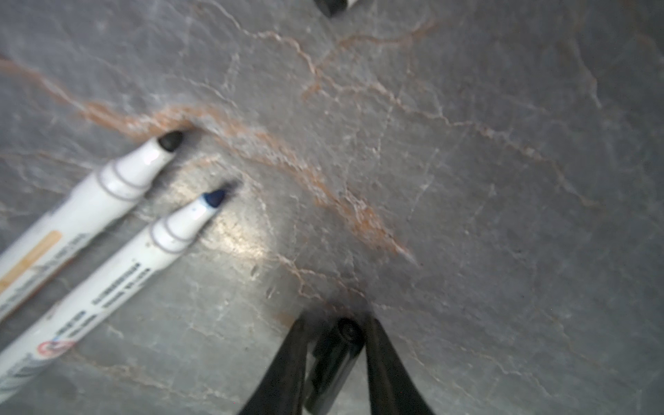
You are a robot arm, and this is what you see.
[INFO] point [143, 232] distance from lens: 2.8 inches
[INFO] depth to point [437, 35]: 2.8 inches
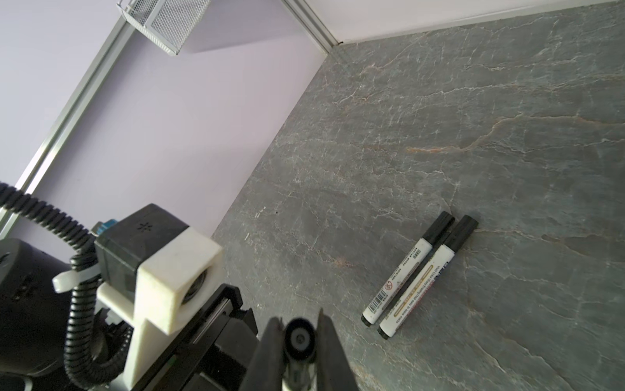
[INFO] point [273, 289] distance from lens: 16.7 inches
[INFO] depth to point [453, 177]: 11.7 inches
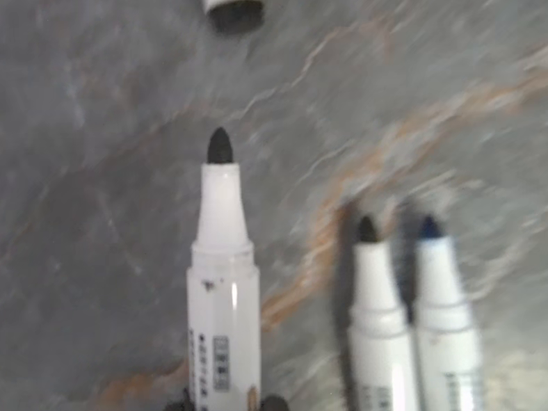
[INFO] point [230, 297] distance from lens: 3.3 inches
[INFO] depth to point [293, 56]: 4.6 inches
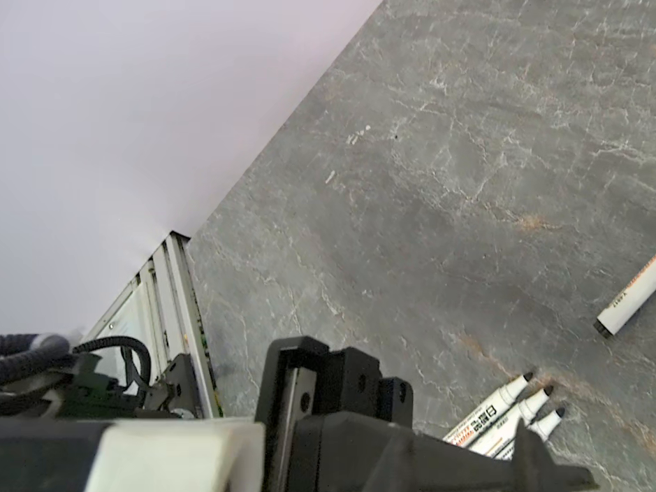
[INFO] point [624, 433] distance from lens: 10.0 inches
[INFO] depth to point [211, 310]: 25.0 inches
